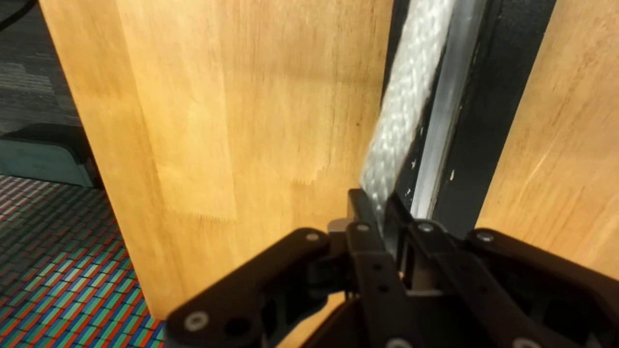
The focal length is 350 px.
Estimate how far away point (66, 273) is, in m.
0.94
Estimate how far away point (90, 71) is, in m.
0.29
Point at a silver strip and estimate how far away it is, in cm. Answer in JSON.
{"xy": [450, 100], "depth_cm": 18.3}
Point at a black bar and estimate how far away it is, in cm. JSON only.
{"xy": [498, 92], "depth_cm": 17.4}
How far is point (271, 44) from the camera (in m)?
0.24
